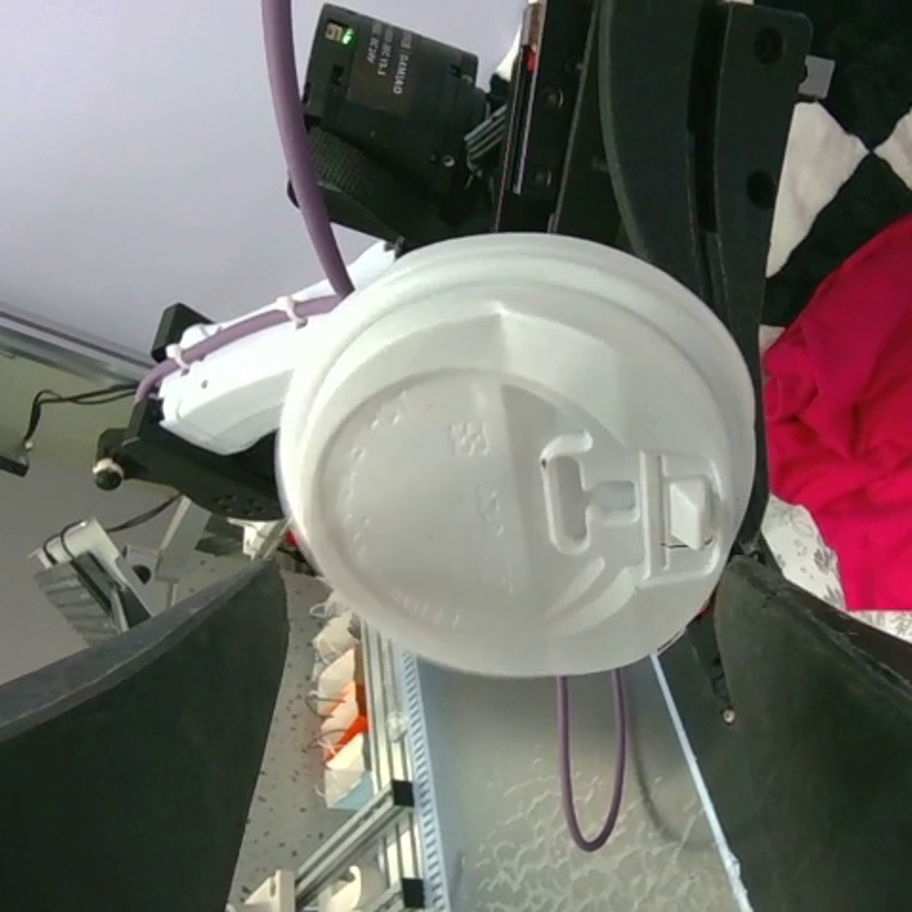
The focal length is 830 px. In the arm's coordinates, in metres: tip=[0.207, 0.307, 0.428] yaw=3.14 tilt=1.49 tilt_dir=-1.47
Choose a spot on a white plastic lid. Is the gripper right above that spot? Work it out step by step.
White plastic lid: pixel (517, 418)
Spot straight below the gripper: (501, 566)
Offset right in the picture ≈ 0.028 m
Offset up in the picture ≈ 0.008 m
Picture right, in the arm's axes = (cos(yaw), sin(yaw)) = (cos(3.14), sin(3.14)) = (-1.000, 0.002)
Picture up, in the arm's axes = (-sin(yaw), cos(yaw)) = (-0.002, -1.000)
Move = offset right · picture right + offset up · picture up = 0.028 · (-1.000, 0.002) + 0.008 · (-0.002, -1.000) = (-0.028, -0.008) m
New position = tip + move = (0.207, 0.307) + (-0.028, -0.008) = (0.179, 0.299) m
Length of the move = √((-0.028)² + (-0.008)²) = 0.029 m
Lined up (within 0.02 m)? 0.029 ≥ 0.02, so no
